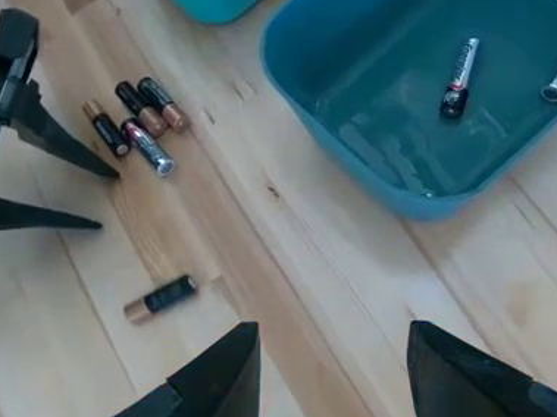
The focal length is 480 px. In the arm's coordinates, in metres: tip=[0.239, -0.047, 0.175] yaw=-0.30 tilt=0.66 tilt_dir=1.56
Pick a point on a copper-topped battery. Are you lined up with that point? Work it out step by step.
Copper-topped battery: at (153, 122)
Where the gripper would land if it went straight down: (371, 378)
Offset right in the picture ≈ -0.144 m
Offset up in the picture ≈ 0.179 m
Picture right, in the arm's axes = (cos(yaw), sin(yaw)) = (cos(-0.30), sin(-0.30)) = (0.955, -0.296)
Picture up, in the arm's axes = (-sin(yaw), cos(yaw)) = (0.296, 0.955)
Move = offset right × picture right + offset up × picture up = -0.144 × (0.955, -0.296) + 0.179 × (0.296, 0.955) = (-0.085, 0.214) m
Goal = tip + move = (0.239, -0.047) + (-0.085, 0.214) = (0.154, 0.167) m
Length of the move = √((-0.085)² + 0.214²) = 0.230 m
Lined up (within 0.02 m)? 0.230 ≥ 0.02, so no
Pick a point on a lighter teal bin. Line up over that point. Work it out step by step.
Lighter teal bin: at (359, 49)
Where the gripper would land if it went straight down: (371, 378)
Offset right in the picture ≈ 0.003 m
Offset up in the picture ≈ 0.213 m
Picture right, in the arm's axes = (cos(yaw), sin(yaw)) = (cos(-0.30), sin(-0.30)) = (0.955, -0.296)
Picture up, in the arm's axes = (-sin(yaw), cos(yaw)) = (0.296, 0.955)
Move = offset right × picture right + offset up × picture up = 0.003 × (0.955, -0.296) + 0.213 × (0.296, 0.955) = (0.066, 0.203) m
Goal = tip + move = (0.239, -0.047) + (0.066, 0.203) = (0.305, 0.156) m
Length of the move = √(0.066² + 0.203²) = 0.213 m
Lined up to begin with (within 0.02 m)? 0.213 ≥ 0.02, so no
